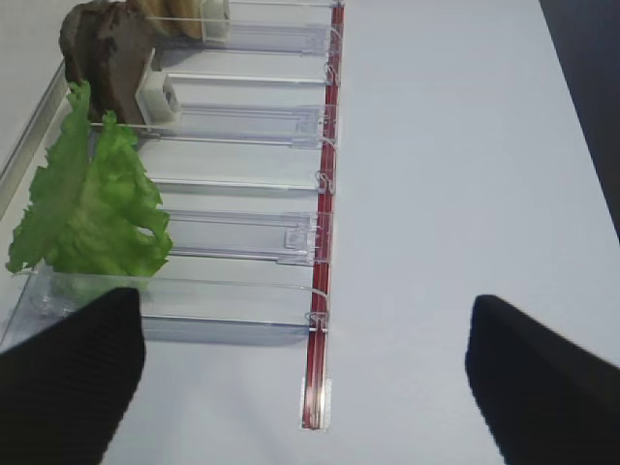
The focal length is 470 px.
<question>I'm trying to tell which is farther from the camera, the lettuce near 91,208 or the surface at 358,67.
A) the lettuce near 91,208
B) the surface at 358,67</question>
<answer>B</answer>
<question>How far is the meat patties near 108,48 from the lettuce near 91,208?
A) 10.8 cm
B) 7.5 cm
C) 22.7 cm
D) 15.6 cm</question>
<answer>A</answer>
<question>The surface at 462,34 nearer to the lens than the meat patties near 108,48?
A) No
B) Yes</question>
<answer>A</answer>
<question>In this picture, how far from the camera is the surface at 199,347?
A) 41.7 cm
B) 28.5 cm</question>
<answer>B</answer>
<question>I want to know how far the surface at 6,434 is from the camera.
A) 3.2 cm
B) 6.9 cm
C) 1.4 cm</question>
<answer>B</answer>
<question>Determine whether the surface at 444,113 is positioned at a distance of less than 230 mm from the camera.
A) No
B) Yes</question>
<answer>A</answer>
